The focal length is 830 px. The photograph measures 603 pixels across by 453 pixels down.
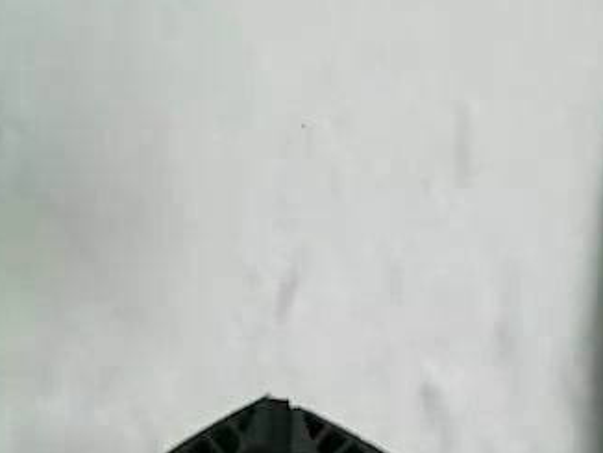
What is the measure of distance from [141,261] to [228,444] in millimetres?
62

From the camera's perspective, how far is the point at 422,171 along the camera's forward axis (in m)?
0.171

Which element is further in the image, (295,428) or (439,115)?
(439,115)

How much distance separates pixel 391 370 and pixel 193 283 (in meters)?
0.045

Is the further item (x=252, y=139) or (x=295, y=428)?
(x=252, y=139)

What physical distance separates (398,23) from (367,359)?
68 mm

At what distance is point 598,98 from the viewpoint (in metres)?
0.170

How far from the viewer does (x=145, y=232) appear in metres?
0.173

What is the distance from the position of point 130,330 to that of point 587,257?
0.096 meters

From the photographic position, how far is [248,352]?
0.570 feet

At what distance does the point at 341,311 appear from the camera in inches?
6.80

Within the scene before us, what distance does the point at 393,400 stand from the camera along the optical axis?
17.3 cm

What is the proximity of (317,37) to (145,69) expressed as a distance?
0.035 meters

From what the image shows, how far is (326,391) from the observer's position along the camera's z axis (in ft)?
0.569

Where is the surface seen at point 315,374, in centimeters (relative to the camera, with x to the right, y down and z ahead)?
(0.3, 3.1, 17.3)

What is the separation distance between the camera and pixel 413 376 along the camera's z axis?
173mm

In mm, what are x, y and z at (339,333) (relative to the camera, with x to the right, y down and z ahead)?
(8, 22, 173)

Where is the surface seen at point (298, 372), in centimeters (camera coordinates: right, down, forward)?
(-0.1, 3.1, 17.4)

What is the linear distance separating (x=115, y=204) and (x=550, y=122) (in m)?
0.090

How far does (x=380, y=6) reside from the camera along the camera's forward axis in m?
0.170

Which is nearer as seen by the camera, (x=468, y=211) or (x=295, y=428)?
(x=295, y=428)
